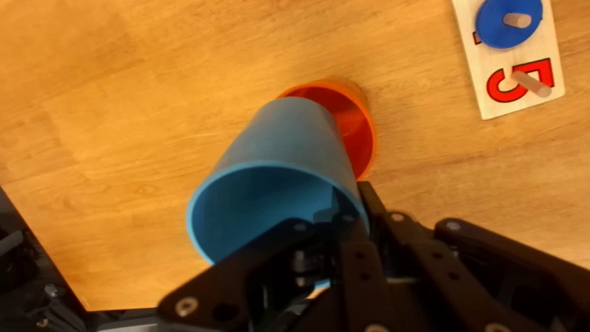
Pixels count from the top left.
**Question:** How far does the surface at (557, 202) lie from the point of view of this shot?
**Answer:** roughly 11.1 inches

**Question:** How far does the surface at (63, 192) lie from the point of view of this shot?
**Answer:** roughly 16.8 inches

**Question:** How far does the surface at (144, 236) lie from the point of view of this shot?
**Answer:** roughly 16.7 inches

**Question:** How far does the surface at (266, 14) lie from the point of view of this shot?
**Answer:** roughly 11.0 inches

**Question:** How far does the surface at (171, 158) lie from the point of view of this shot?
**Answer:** roughly 14.4 inches

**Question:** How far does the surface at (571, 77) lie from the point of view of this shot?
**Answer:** roughly 9.6 inches

